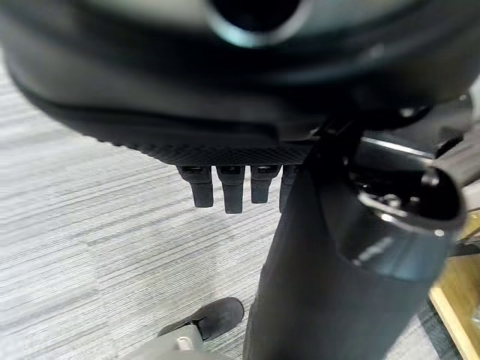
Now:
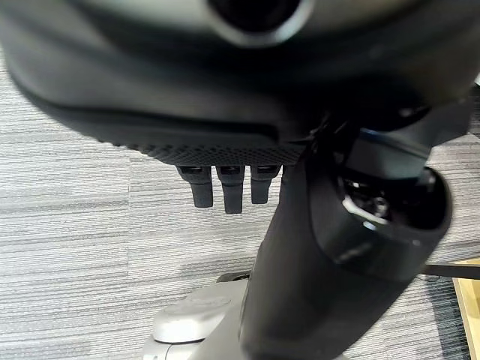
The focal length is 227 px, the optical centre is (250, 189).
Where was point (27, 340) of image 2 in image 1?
out of view
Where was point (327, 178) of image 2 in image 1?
on the gripper
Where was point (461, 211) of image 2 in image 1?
hidden
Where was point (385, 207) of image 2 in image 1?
on the gripper
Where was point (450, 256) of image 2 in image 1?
hidden
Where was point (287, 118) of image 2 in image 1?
on the gripper
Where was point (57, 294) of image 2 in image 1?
out of view
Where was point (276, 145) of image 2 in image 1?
on the gripper
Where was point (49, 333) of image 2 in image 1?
out of view
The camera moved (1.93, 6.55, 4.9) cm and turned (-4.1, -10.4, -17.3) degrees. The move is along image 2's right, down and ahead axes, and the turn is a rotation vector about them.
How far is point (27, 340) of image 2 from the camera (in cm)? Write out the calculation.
Same point in image 1: out of view, so can't triangulate
Estimated depth ≈ 46.4 cm
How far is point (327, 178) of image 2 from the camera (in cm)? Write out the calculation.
Same point in image 1: it moves with the camera, so can't triangulate
Estimated depth ≈ 6.0 cm
